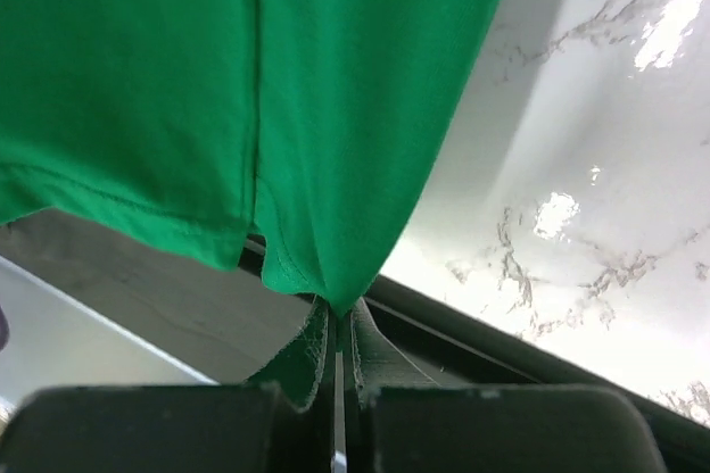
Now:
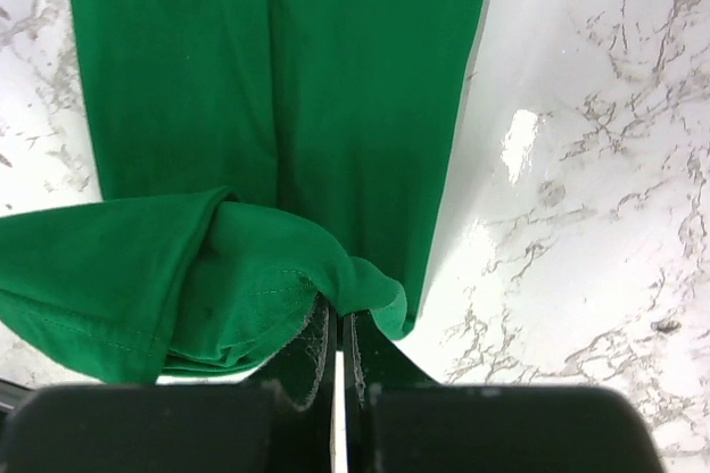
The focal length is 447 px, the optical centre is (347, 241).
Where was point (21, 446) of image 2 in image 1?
on the gripper
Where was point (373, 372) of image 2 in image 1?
on the gripper
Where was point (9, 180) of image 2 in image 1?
out of view
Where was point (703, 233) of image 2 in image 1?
out of view
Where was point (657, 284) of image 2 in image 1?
out of view
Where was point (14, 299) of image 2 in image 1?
moved
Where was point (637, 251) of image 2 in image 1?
out of view
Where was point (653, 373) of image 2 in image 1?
out of view
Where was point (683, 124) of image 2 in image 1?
out of view
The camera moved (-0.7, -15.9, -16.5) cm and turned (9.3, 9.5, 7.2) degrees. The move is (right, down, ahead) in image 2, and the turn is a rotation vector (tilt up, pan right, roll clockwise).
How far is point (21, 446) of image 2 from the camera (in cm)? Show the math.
Same point in image 1: it moves with the camera, so can't triangulate
Depth ≈ 3.1 cm
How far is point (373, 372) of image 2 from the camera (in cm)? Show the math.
Same point in image 1: it moves with the camera, so can't triangulate
Depth ≈ 8.2 cm
